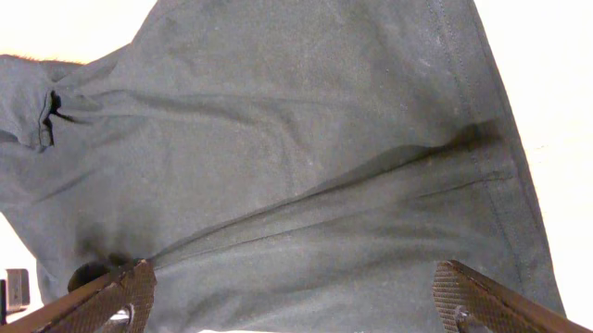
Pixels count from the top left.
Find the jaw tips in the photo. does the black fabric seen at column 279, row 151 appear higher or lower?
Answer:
Higher
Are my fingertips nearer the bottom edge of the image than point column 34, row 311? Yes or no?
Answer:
No
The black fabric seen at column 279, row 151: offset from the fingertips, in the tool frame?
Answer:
0.5 in to the left; 0.9 in down; 6.3 in forward
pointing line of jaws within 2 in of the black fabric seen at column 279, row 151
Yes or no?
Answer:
Yes
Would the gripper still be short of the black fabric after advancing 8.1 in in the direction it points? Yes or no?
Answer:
No
